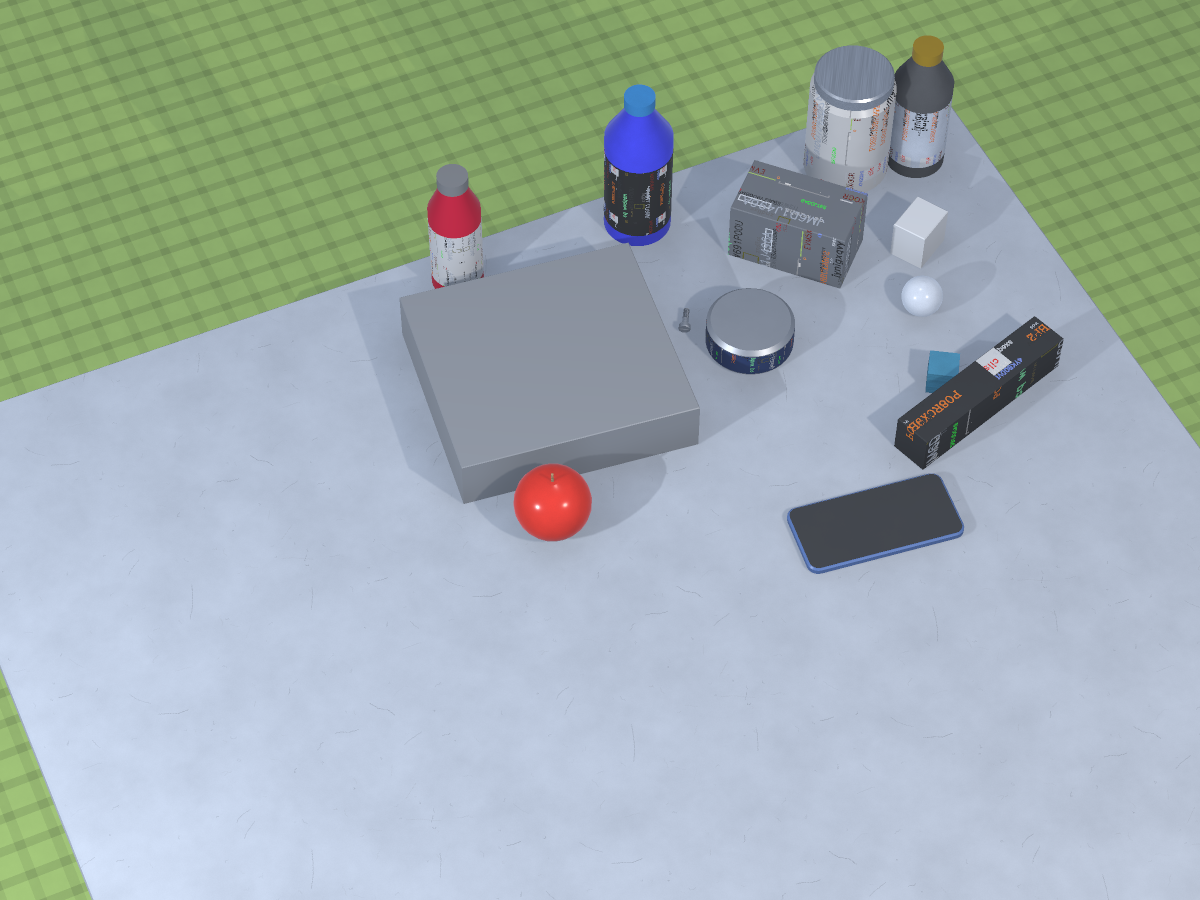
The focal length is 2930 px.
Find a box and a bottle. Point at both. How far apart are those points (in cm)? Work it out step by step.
Box: at (797, 224), depth: about 281.7 cm
Bottle: at (921, 110), depth: about 287.1 cm
Gap across the image: about 17.1 cm
Depth gap = 287.1 - 281.7 = 5.4 cm
Distance = sqrt(gap across the image^2 + depth gap^2) = sqrt(17.1^2 + 5.4^2) = 17.9 cm
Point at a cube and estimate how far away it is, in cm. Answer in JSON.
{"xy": [941, 369], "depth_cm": 276.3}
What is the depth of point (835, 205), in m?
2.83
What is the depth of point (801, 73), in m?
3.97
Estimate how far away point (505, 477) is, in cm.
268.9
